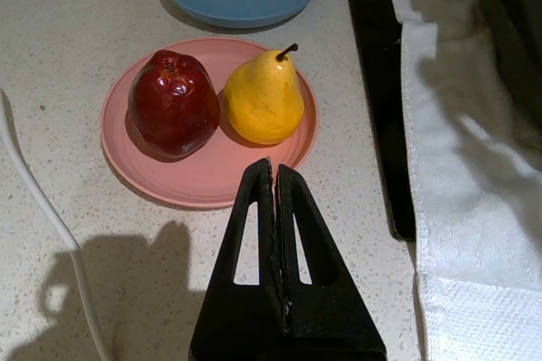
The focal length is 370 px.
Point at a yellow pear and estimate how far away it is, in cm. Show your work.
Location: (263, 100)
Opposite edges: (259, 55), (268, 143)
Size in pixels = sqrt((268 - 259)**2 + (143 - 55)**2) = 88 px
Physical size ~ 7.2 cm
Distance = focal length * physical size / size in pixels = 370 * 7.2 / 88 = 30.3 cm
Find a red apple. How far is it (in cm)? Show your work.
Location: (172, 98)
Opposite edges: (148, 61), (200, 147)
Size in pixels = sqrt((200 - 148)**2 + (147 - 61)**2) = 100 px
Physical size ~ 7.5 cm
Distance = focal length * physical size / size in pixels = 370 * 7.5 / 100 = 27.8 cm
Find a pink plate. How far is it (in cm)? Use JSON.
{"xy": [195, 181], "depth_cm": 31.5}
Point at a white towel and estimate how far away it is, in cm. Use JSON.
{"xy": [505, 198], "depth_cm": 30.9}
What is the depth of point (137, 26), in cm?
41.9
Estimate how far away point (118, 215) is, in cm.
30.4
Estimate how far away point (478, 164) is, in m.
0.33
